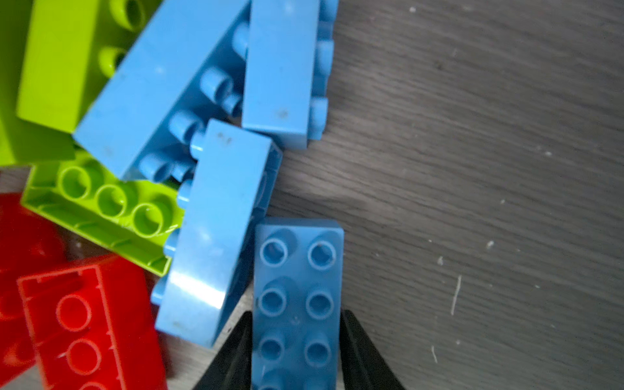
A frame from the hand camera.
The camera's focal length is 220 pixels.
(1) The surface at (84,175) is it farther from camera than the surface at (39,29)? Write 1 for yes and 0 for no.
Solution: 1
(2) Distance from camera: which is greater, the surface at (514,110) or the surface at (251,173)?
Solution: The surface at (514,110).
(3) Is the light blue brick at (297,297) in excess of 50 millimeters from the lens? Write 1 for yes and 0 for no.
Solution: 1
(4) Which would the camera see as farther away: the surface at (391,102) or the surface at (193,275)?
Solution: The surface at (391,102).
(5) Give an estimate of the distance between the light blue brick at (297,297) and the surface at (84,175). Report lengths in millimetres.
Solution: 94 millimeters.
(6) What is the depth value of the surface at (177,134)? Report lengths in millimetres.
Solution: 70 millimeters.
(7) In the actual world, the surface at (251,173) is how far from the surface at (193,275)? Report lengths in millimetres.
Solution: 35 millimeters.
